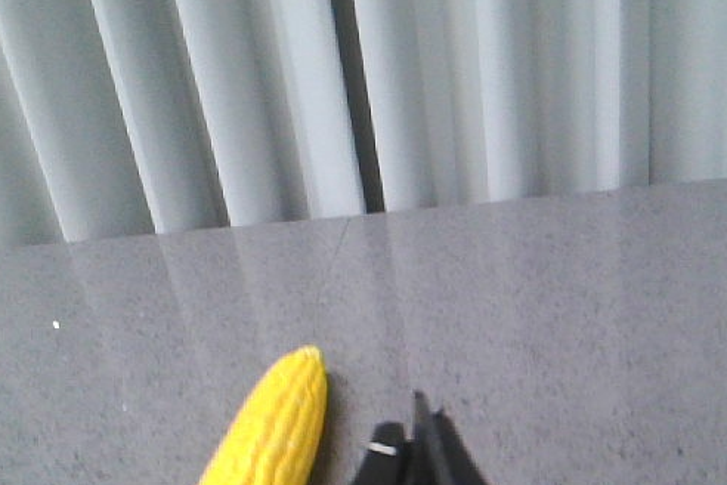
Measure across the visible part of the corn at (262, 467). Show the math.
Actual size ≈ 4.8 cm
Opposite edges: (217, 451), (307, 483)
Size in pixels = √((307 - 217)² + (483 - 451)²) = 96 px
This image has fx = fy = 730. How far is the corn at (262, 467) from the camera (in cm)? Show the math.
Distance = focal length × actual size / size in pixels = 730 × 4.8 / 96 = 36.5 cm
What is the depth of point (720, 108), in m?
0.739
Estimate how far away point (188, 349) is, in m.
0.561
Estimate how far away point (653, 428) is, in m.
0.407
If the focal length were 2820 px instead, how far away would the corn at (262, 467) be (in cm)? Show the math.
Distance = focal length × actual size / size in pixels = 2820 × 4.8 / 96 = 141.0 cm
